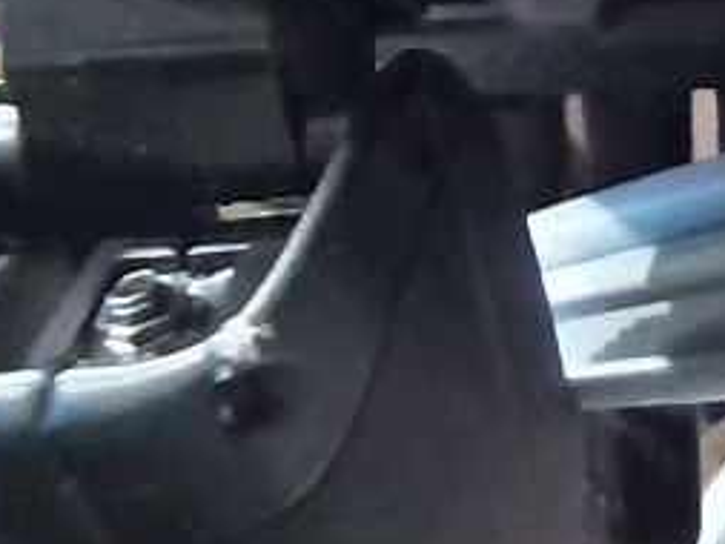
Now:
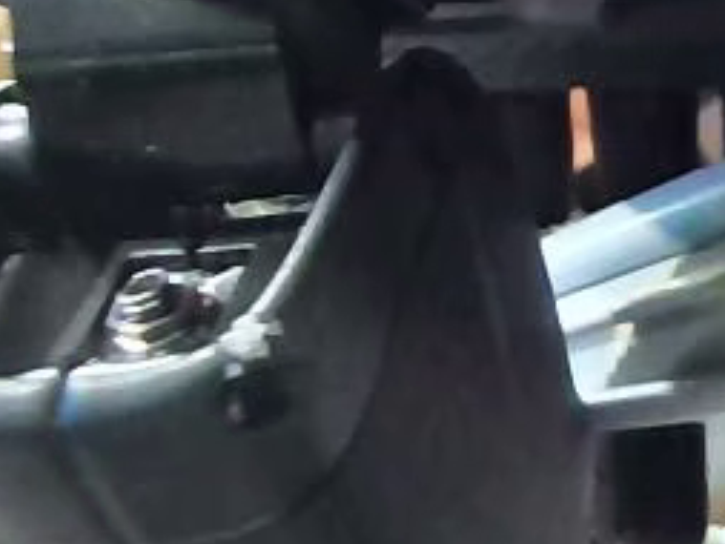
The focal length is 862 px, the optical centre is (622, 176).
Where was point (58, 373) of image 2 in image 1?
on the gripper
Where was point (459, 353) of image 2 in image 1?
on the gripper
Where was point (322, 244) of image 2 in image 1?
on the gripper
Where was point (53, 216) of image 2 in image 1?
on the gripper
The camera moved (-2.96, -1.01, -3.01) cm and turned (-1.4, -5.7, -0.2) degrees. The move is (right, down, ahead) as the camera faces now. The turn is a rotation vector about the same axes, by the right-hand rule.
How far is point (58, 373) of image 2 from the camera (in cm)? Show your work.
Same point in image 1: it moves with the camera, so can't triangulate
Depth ≈ 4.9 cm
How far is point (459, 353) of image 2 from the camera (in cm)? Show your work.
Same point in image 1: it moves with the camera, so can't triangulate
Depth ≈ 6.7 cm
